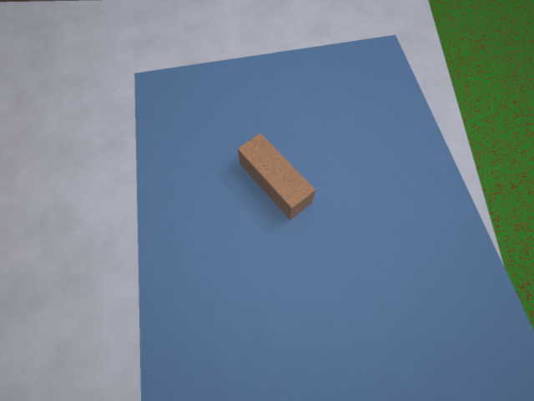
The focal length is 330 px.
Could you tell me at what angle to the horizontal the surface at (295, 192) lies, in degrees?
Around 0°

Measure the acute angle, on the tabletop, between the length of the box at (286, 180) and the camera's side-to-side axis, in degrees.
Around 51°

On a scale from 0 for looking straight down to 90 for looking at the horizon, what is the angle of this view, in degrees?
Around 23°

